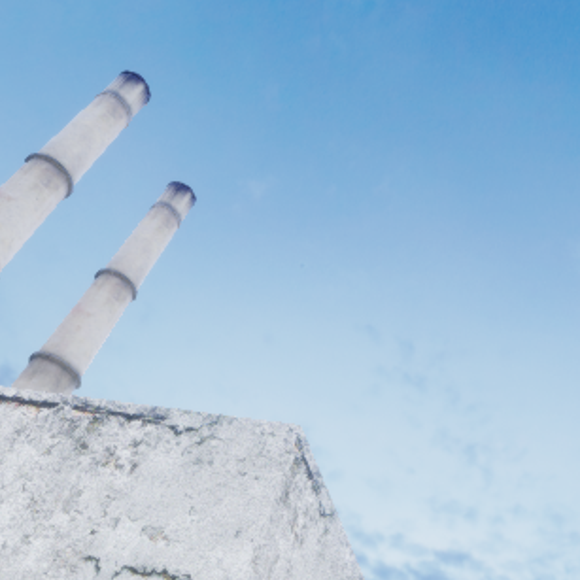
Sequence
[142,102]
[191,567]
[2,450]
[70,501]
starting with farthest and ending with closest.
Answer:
1. [142,102]
2. [2,450]
3. [70,501]
4. [191,567]

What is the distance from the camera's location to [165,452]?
559cm

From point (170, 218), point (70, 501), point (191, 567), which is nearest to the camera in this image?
point (191, 567)

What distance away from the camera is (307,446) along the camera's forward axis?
5.59 m

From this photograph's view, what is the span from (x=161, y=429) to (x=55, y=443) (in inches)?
46.5

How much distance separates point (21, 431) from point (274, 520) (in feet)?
10.1

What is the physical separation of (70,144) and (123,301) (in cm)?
824

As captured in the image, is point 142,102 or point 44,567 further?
point 142,102

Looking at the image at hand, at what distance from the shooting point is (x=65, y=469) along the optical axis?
5746 millimetres

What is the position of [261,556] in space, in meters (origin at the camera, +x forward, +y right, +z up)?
(4.75, -0.24, -2.19)

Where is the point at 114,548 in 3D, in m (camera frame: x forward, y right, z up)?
(4.94, -1.50, -2.22)

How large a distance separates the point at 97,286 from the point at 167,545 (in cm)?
2871

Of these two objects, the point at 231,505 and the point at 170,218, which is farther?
the point at 170,218

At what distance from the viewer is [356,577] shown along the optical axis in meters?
7.25

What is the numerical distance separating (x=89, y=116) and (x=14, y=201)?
6989mm

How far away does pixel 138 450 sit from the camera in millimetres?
5692

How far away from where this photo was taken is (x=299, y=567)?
18.1 feet

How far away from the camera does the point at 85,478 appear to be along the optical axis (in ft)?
18.3

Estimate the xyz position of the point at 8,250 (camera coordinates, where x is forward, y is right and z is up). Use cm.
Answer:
(2553, -1188, 154)

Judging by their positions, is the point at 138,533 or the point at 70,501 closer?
the point at 138,533

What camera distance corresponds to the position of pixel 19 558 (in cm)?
511

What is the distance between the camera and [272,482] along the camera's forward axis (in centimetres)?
505

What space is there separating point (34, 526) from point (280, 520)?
2.27m
